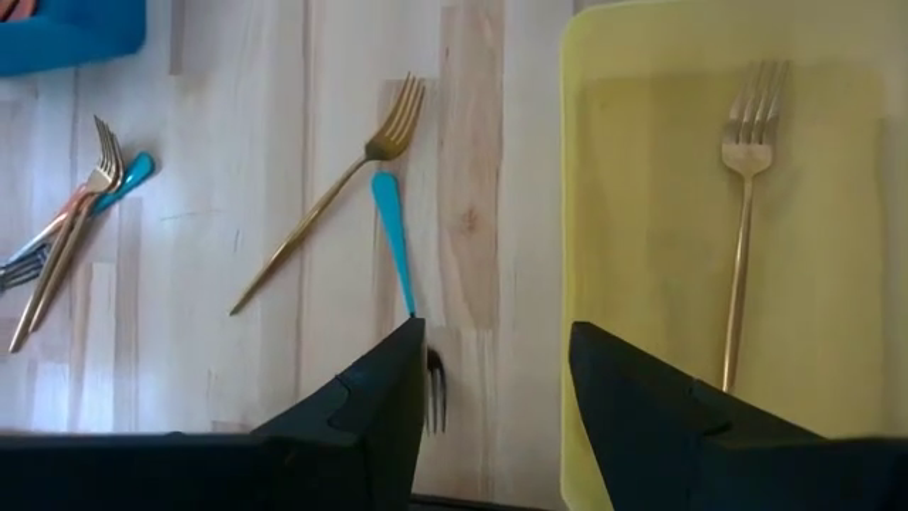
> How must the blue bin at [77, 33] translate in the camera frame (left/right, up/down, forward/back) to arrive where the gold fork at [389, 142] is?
22.2 centimeters right / 8.0 centimeters down / 0.6 centimeters back.
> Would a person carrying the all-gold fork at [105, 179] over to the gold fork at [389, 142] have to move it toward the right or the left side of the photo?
Right.
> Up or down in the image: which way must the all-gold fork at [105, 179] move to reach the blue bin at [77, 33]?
Up.
